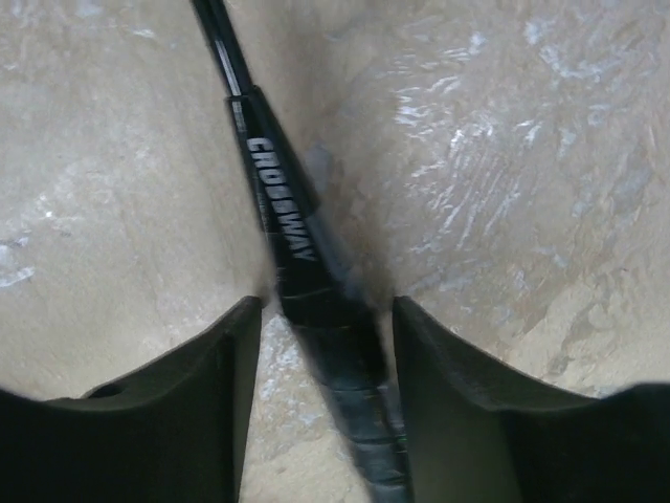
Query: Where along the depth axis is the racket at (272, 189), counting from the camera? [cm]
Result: about 12.2 centimeters
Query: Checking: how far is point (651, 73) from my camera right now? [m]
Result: about 0.126 meters
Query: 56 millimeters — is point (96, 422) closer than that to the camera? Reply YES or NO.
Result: YES
